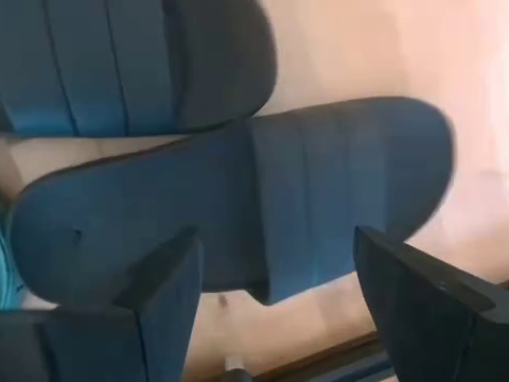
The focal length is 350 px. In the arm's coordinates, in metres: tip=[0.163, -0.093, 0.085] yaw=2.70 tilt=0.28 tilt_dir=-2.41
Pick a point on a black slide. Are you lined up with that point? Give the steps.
Black slide: at (252, 202)
Where the gripper would land: (247, 212)
Error right in the picture: about 0.003 m
Error up in the picture: about 0.006 m
Picture right, in the arm's axes = (cos(yaw), sin(yaw)) = (cos(2.70), sin(2.70)) = (-0.904, 0.427)
Picture up, in the arm's axes = (-sin(yaw), cos(yaw)) = (-0.427, -0.904)
Move = error right * picture right + error up * picture up = 0.003 * (-0.904, 0.427) + 0.006 * (-0.427, -0.904) = (-0.005, -0.004) m
New position = tip + move = (0.163, -0.093) + (-0.005, -0.004) = (0.158, -0.097) m
Distance to move = sqrt((-0.005)^2 + (-0.004)^2) = 0.006 m
Lined up (within 0.02 m)? 0.006 < 0.02, so yes
